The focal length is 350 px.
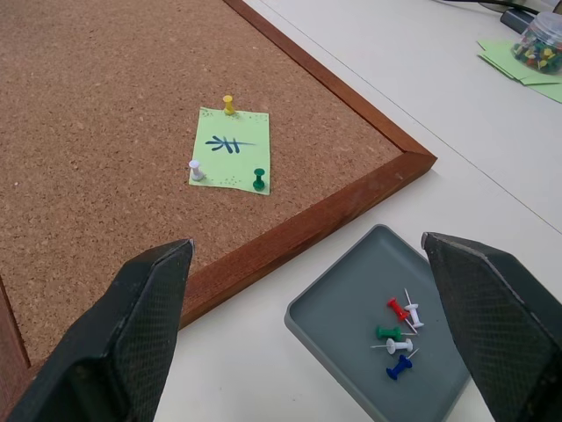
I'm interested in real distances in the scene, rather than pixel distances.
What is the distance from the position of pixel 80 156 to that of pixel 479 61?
0.418 meters

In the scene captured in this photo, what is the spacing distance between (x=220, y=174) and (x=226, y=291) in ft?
0.262

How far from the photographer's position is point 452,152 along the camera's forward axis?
28.5 cm

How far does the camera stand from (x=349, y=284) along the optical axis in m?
0.203

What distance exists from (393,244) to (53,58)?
11.83 inches

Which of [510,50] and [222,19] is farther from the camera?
[510,50]

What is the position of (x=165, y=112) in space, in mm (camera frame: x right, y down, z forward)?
(-82, -74, 255)

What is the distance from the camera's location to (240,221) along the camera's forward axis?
8.25 inches

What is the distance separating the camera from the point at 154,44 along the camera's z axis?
302mm

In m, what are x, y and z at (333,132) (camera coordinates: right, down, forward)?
(0.044, -0.062, 0.265)

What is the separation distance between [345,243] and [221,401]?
11.5 cm

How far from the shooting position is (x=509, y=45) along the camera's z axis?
41.7cm

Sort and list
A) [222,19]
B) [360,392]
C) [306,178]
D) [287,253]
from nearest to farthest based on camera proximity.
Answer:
[360,392], [287,253], [306,178], [222,19]

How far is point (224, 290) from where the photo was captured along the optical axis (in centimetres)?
18.3

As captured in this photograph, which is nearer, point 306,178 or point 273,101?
point 306,178

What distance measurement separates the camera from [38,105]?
0.244m

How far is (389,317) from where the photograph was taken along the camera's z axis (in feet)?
0.642

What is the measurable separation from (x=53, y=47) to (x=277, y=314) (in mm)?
285

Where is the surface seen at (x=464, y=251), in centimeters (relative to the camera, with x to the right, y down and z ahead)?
(4.5, 0.9, 8.0)

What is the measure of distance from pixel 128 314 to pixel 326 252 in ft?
0.541

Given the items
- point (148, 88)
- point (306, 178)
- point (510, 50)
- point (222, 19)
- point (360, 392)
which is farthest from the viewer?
point (510, 50)

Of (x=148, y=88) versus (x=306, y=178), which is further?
(x=148, y=88)

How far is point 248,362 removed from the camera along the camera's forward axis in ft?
0.572
